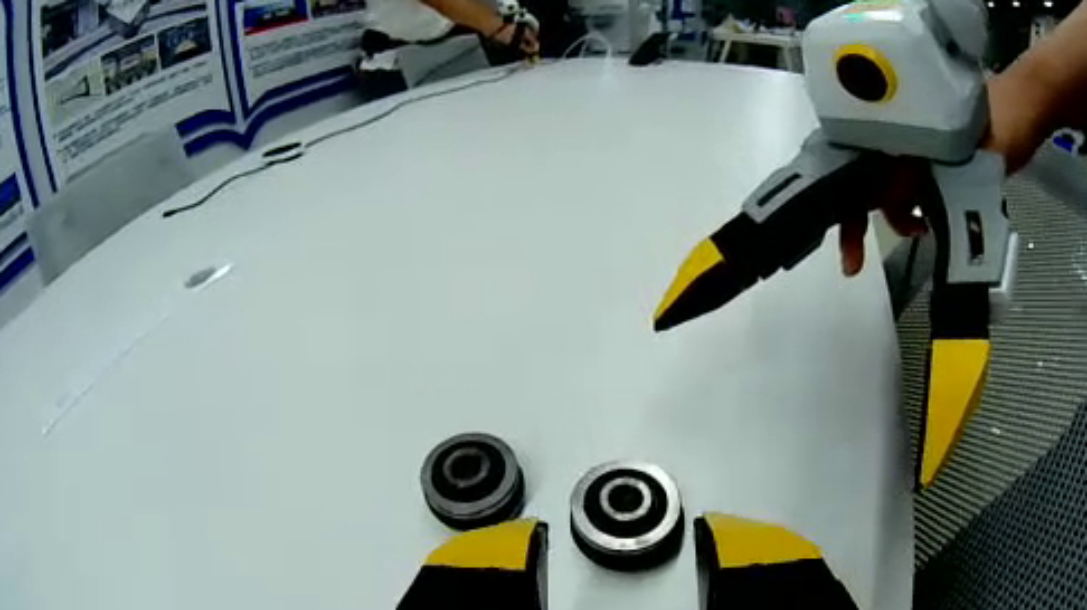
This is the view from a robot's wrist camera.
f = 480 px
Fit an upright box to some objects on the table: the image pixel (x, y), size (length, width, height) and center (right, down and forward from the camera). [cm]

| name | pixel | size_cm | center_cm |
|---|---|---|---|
| black metal bearing | [627, 515] | [3.9, 3.7, 2.2] | [3.0, 8.2, 16.4] |

